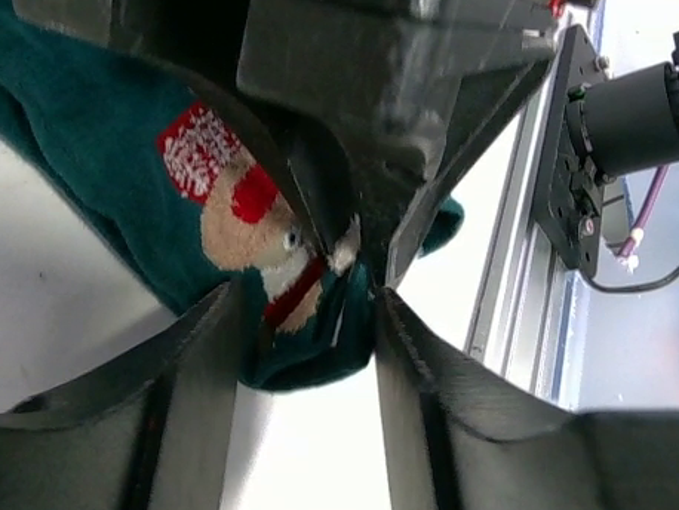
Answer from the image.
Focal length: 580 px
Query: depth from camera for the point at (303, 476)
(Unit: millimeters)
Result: 174 millimeters
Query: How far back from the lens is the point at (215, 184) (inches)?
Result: 6.2 inches
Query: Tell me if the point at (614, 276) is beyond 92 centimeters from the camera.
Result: nope
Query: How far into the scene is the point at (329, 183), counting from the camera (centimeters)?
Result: 14.0 centimeters
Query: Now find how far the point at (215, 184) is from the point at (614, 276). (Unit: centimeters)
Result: 34.2 centimeters
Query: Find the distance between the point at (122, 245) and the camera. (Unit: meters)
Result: 0.141 meters
